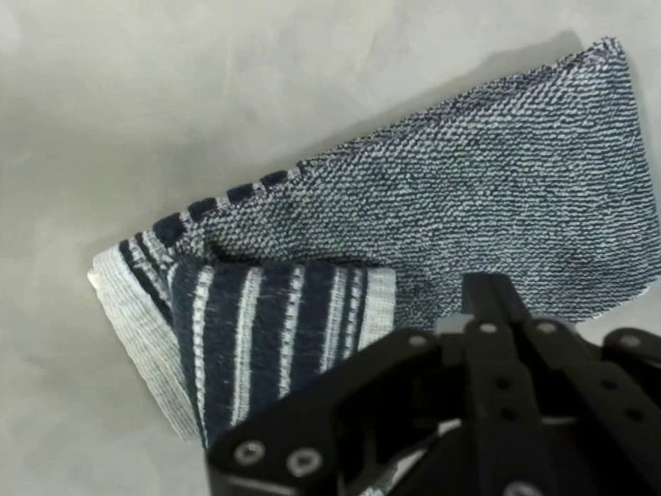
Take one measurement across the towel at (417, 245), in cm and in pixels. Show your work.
Real size ≈ 31.8 cm
Endpoints: (130, 356), (645, 159)
Apparent size = √((645 − 130)² + (356 − 159)²) = 551 px
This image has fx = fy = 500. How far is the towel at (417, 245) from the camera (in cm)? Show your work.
Distance from the camera = focal length × real size ÷ apparent size = 500 × 31.8 ÷ 551 = 28.9 cm
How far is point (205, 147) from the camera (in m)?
0.26
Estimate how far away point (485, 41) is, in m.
0.27
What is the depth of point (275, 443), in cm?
8.7
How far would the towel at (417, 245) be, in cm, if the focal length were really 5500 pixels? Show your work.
Distance from the camera = focal length × real size ÷ apparent size = 5500 × 31.8 ÷ 551 = 317.4 cm
